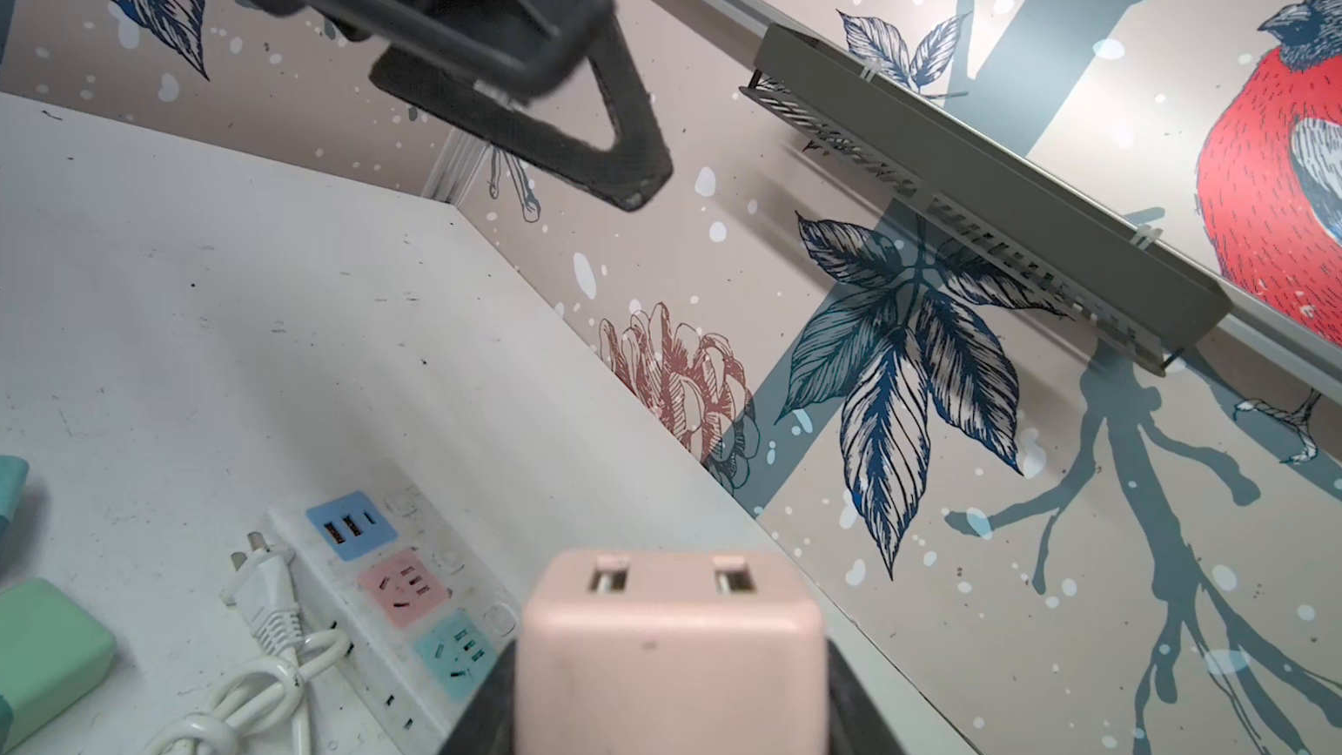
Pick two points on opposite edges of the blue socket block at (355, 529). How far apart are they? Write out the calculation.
Real span ~ 3.3 cm
Edges: (332, 501), (372, 550)
Span in pixels = sqrt((372 - 332)**2 + (550 - 501)**2) = 63 px
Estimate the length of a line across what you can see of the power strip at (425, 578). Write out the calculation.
Real span ~ 7.2 cm
Edges: (350, 636), (467, 547)
Span in pixels = sqrt((467 - 350)**2 + (636 - 547)**2) = 147 px
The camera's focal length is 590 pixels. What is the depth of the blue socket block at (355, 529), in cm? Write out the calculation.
Depth = focal length * real span / span in pixels = 590 * 3.3 / 63 = 30.9 cm
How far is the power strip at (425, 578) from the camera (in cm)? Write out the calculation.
Depth = focal length * real span / span in pixels = 590 * 7.2 / 147 = 28.9 cm
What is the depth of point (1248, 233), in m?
0.49
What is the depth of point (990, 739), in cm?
57.0
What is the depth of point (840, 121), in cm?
49.3
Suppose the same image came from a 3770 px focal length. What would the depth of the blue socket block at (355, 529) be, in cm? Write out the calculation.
Depth = focal length * real span / span in pixels = 3770 * 3.3 / 63 = 197.5 cm
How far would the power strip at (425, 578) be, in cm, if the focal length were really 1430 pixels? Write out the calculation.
Depth = focal length * real span / span in pixels = 1430 * 7.2 / 147 = 70.0 cm
